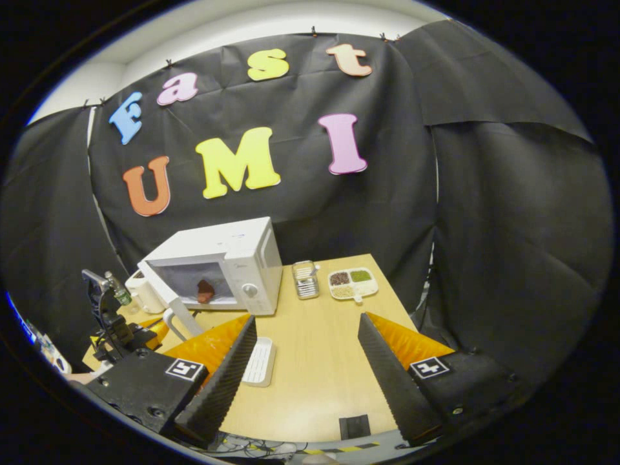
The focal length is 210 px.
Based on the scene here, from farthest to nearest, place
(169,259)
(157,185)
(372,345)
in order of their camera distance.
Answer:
(157,185) > (169,259) > (372,345)

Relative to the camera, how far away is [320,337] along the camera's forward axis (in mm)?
473

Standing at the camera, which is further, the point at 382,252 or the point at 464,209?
the point at 382,252

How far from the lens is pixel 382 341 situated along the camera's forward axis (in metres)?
0.09

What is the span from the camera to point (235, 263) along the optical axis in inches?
19.14

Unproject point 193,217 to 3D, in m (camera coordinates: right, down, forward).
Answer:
(-0.547, -0.085, 0.849)

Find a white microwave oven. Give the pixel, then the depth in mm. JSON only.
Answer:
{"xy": [236, 255], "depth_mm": 485}

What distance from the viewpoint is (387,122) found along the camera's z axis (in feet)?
2.44

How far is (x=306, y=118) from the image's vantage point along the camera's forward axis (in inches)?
29.58

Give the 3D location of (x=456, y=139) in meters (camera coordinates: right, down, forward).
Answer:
(0.584, -0.423, 0.574)

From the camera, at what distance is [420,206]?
870 millimetres

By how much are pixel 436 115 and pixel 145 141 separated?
1375 mm

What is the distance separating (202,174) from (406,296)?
130.2cm

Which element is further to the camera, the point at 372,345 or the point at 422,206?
the point at 422,206

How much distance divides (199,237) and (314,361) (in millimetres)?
593

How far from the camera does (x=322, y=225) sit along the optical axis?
0.91 m

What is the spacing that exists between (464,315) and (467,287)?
0.548ft

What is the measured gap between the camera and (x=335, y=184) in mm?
837
